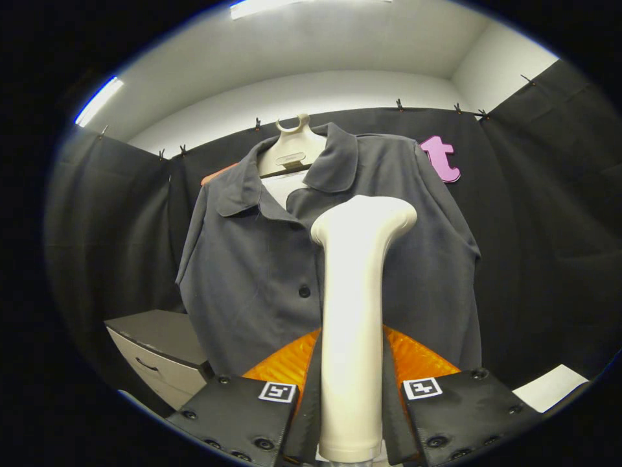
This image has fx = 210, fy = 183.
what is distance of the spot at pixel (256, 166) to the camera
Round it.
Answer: About 35 centimetres.
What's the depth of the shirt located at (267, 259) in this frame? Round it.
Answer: About 28 centimetres.
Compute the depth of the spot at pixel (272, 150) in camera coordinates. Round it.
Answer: About 36 centimetres.
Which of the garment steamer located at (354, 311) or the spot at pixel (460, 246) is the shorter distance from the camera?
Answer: The garment steamer located at (354, 311).
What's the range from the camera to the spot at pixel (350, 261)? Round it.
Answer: About 13 centimetres.
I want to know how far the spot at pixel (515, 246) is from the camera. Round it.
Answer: About 63 centimetres.
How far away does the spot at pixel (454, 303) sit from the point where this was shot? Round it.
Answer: About 18 centimetres.
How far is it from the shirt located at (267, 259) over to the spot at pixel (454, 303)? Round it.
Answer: About 24 centimetres.
